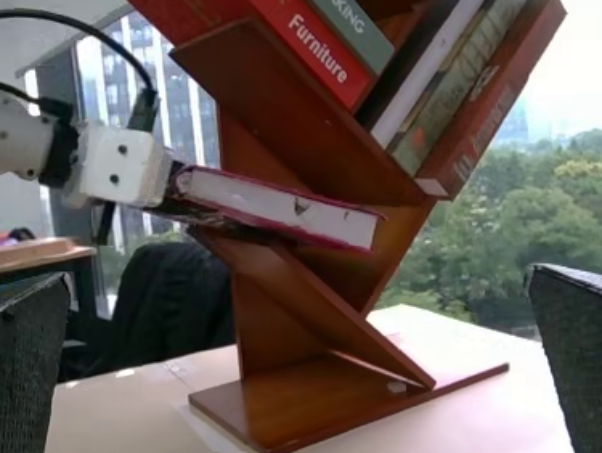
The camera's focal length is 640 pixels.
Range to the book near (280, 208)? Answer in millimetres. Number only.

447

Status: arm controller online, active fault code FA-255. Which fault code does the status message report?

FA-255

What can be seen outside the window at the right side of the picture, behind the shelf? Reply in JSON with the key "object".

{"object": "green trees"}

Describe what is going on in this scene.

A white robot arm on the left is holding a book at an angled wooden bookshelf that stands on a pale table. Several other books lean on the upper part of the shelf. Behind it are large windows showing a tall building and green trees.

